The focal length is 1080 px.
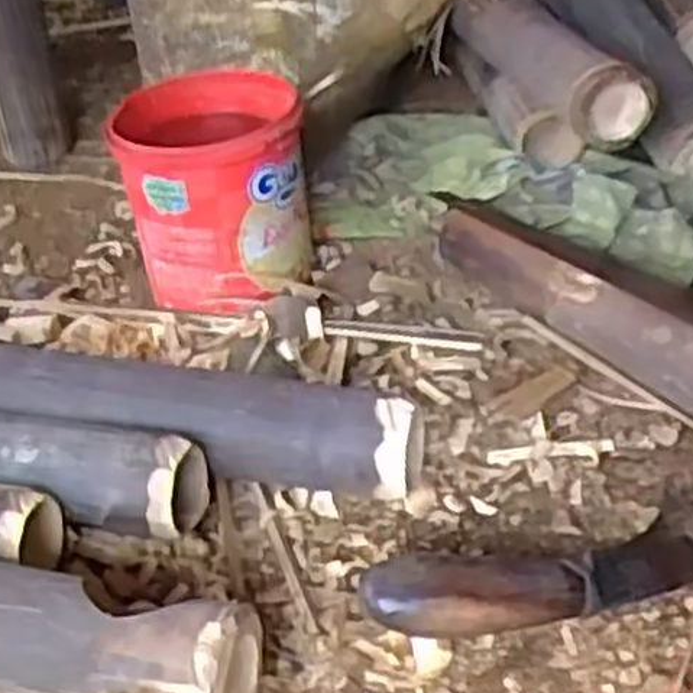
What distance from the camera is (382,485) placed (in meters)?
0.627

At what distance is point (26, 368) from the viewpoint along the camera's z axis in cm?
67.9

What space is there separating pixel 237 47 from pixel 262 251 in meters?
0.279

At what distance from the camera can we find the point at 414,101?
104.1 cm

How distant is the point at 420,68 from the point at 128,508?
22.54 inches

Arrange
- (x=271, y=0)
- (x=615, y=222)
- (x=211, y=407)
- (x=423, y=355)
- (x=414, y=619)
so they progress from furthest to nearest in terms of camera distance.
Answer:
(x=271, y=0)
(x=615, y=222)
(x=423, y=355)
(x=211, y=407)
(x=414, y=619)

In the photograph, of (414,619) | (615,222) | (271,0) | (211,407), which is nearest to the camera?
(414,619)

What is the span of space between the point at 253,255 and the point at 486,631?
327mm

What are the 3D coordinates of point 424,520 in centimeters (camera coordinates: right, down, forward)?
(4.7, 10.6, 66.4)

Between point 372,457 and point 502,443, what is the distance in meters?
0.124

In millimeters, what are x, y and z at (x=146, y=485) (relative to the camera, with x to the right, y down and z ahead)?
(-111, 77, 598)

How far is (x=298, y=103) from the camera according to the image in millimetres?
776

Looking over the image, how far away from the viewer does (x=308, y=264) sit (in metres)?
0.816

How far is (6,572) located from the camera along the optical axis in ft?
1.728

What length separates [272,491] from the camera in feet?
2.150

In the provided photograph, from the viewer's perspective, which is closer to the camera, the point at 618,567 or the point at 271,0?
the point at 618,567

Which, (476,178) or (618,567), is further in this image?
(476,178)

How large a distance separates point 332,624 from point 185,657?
125 mm

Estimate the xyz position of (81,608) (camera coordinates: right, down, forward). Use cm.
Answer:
(-12.4, 12.3, 50.4)

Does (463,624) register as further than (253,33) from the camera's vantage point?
No

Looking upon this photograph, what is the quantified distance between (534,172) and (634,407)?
0.831ft

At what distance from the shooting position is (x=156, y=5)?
3.155 ft

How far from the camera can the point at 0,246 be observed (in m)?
0.915
